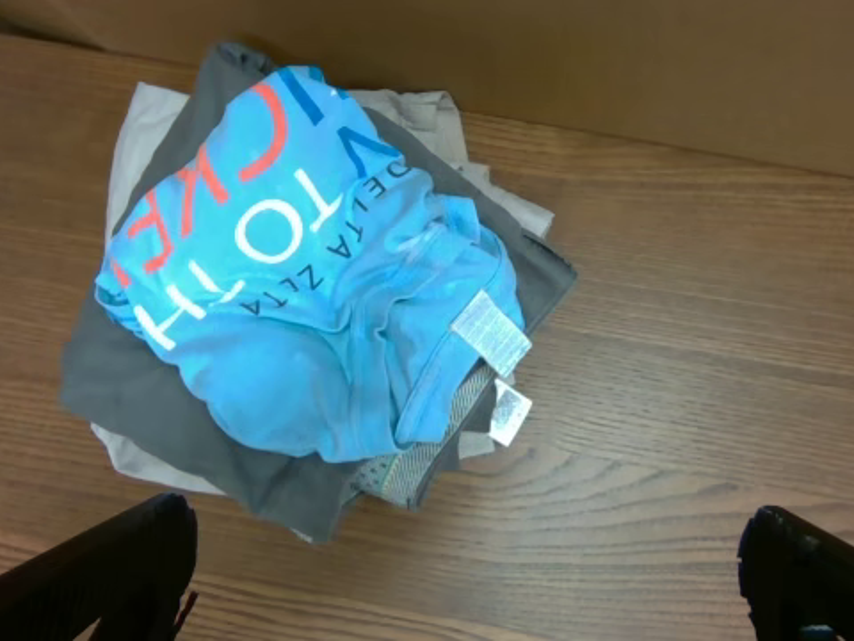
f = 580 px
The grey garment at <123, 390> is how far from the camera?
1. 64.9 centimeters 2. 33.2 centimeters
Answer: 2.
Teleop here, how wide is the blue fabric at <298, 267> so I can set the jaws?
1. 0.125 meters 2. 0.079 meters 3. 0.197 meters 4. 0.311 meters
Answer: 3.
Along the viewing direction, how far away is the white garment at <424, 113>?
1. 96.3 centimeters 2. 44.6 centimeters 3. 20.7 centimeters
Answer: 2.
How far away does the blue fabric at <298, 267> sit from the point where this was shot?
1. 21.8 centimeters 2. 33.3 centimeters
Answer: 2.
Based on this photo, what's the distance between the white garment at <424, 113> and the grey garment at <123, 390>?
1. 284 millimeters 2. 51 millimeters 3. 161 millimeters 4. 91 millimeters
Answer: 1.
